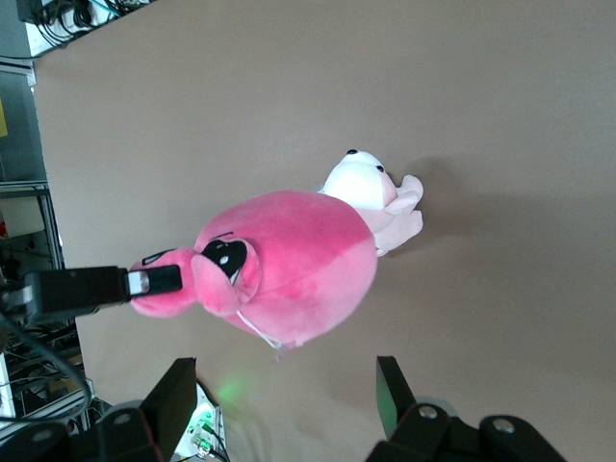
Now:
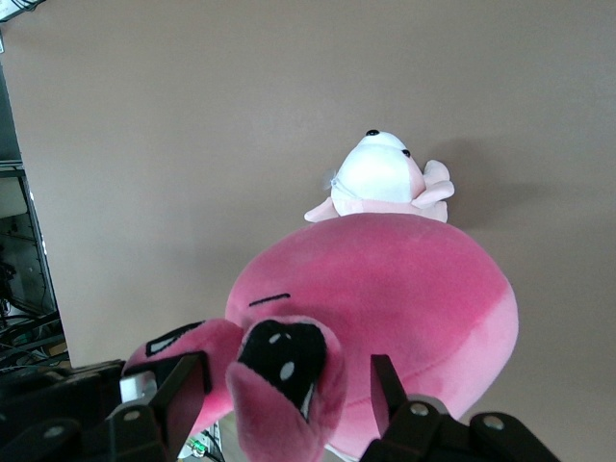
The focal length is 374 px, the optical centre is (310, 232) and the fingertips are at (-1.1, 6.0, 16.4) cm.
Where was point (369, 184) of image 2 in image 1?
[348, 194]
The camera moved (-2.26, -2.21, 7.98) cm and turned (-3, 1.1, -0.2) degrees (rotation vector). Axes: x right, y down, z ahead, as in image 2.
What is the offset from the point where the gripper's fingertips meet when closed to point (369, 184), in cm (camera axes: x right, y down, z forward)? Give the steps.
In image 1: (348, 194)
Lens distortion: small
With the camera's turn undone = (348, 194) rotated by (3, -1.1, 0.2) degrees = (341, 174)
Disparity in x = 341 - 369 = -28 px
Pixels from centre = 341 - 310 = 31 px
Depth = (focal length * move right - pixels from centre * move ahead) / disparity = (374 * (-2.26) - 31 * 7.98) / (-28) = (-845.24 - 247.38) / (-28) = -1092.62 / (-28) = 39.0 cm
Right of the camera = (x - centre x) * depth / focal length = (369 - 310) * 39.0 / 374 = 6.2 cm
Down from the camera = (y - centre y) * depth / focal length = (184 - 232) * 39.0 / 374 = -5.0 cm
Offset = (right, down, depth) - fingertips = (6.2, -5.0, 39.0) - (-1.1, 6.0, 16.4) = (7.3, -11.0, 22.6) cm
Between the fingers? no
